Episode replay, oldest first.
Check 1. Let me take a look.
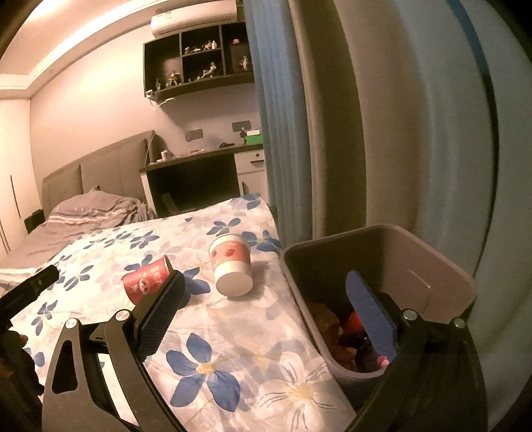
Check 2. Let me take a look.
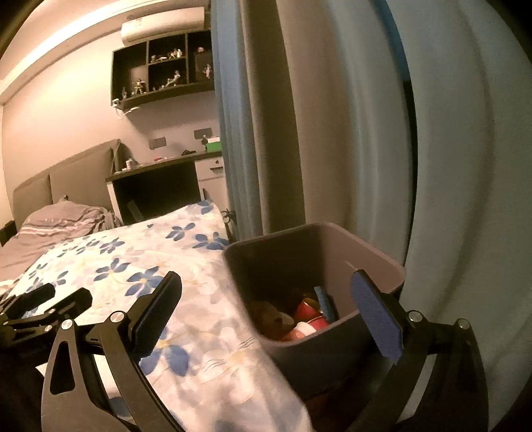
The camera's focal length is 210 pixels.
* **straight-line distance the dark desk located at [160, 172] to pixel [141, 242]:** 124.4 cm
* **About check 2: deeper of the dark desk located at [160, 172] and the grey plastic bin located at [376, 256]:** The dark desk
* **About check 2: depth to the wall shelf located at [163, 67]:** 128.9 cm
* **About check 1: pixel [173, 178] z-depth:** 162.4 cm
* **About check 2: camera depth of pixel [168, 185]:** 158.8 cm
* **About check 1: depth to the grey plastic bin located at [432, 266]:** 23.2 cm
